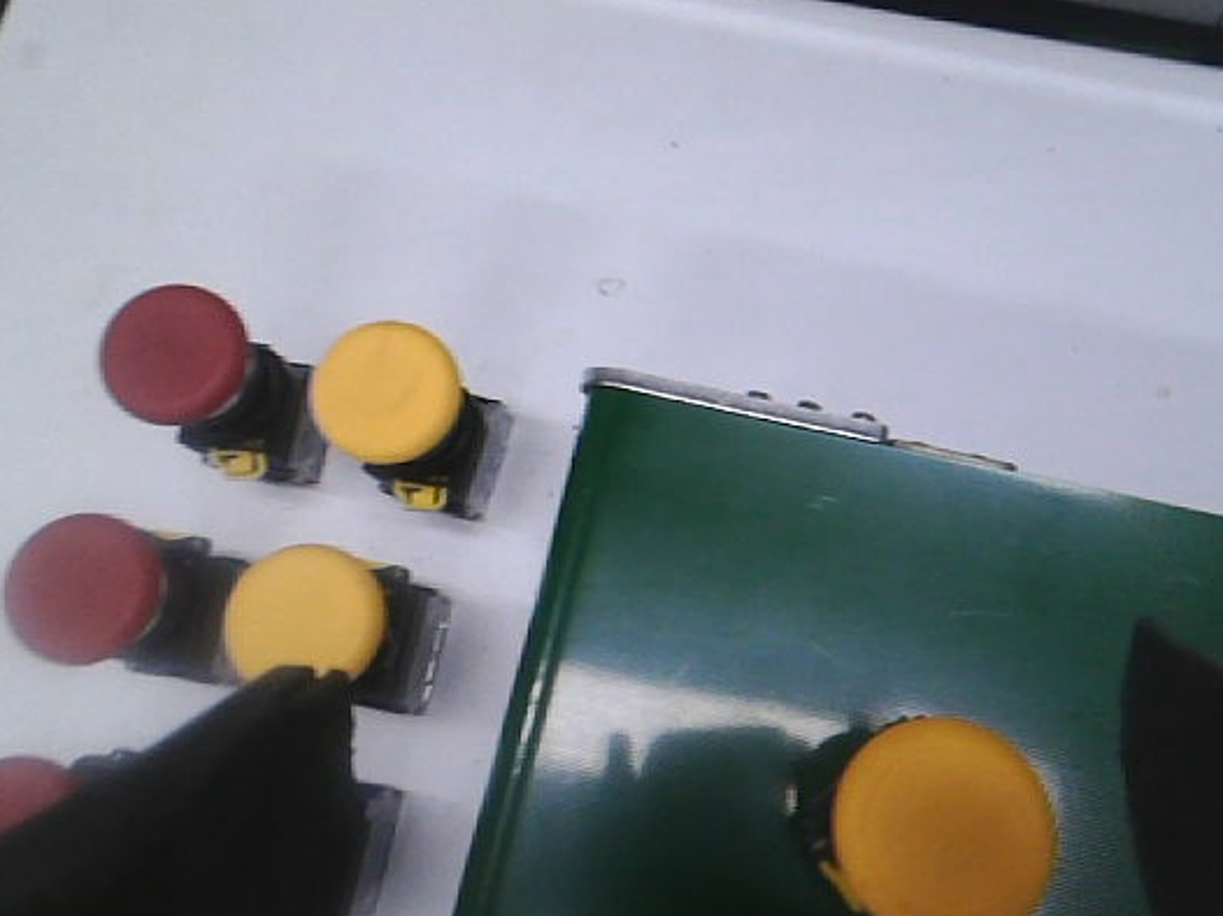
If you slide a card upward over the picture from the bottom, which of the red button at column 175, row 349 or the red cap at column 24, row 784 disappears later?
the red button
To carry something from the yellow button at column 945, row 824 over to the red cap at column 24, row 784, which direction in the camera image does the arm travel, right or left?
left
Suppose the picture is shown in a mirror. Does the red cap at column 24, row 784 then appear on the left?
no
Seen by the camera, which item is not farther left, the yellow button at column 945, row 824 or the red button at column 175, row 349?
the yellow button
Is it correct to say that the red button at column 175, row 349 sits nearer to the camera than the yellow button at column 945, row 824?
no
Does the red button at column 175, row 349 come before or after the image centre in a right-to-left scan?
after
